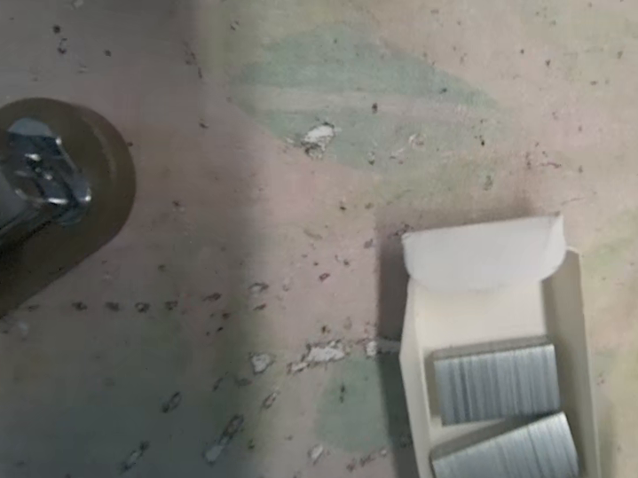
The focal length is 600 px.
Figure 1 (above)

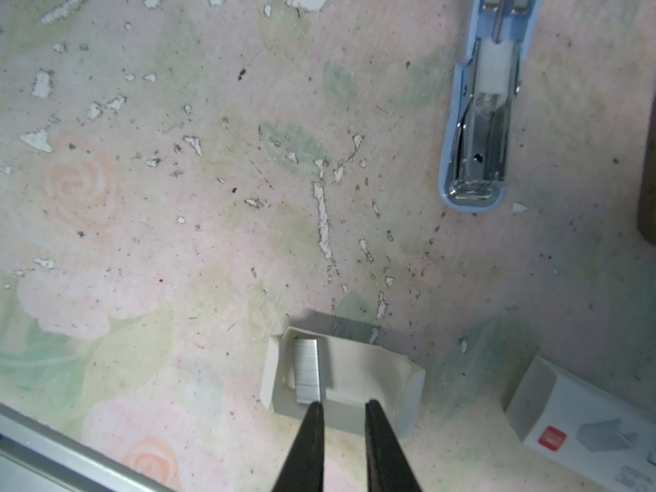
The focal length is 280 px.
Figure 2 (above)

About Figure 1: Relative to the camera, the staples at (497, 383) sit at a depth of 111 millimeters.
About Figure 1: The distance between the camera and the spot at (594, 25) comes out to 106 millimeters.
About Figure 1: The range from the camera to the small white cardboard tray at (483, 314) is 115 millimeters.
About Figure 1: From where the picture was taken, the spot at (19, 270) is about 126 millimeters away.
